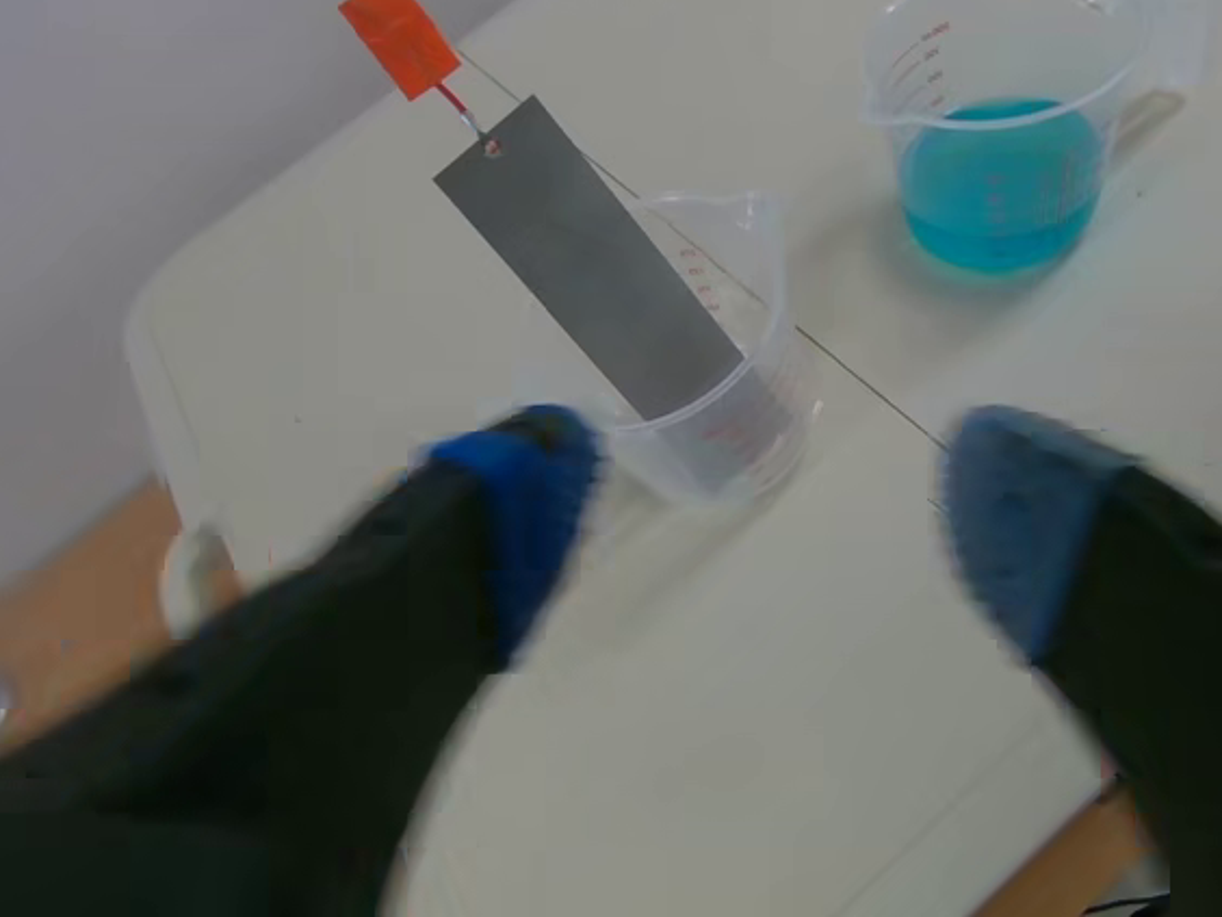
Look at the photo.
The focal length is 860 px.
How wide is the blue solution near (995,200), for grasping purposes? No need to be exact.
approximately 3 inches

